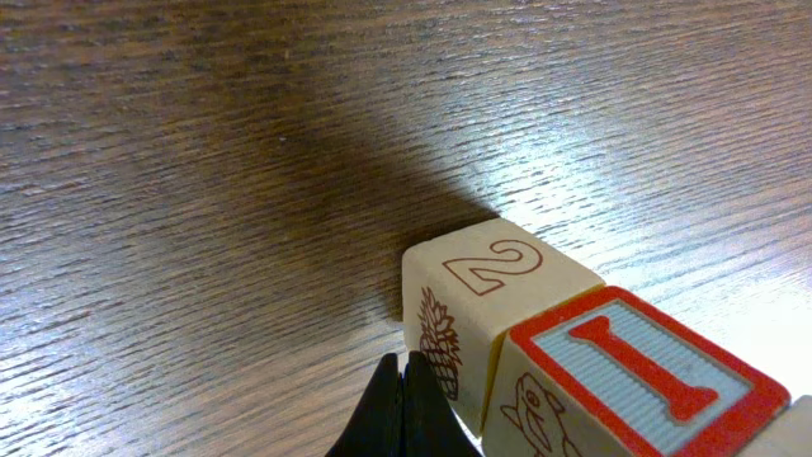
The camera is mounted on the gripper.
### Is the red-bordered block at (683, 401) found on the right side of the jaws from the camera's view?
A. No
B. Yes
B

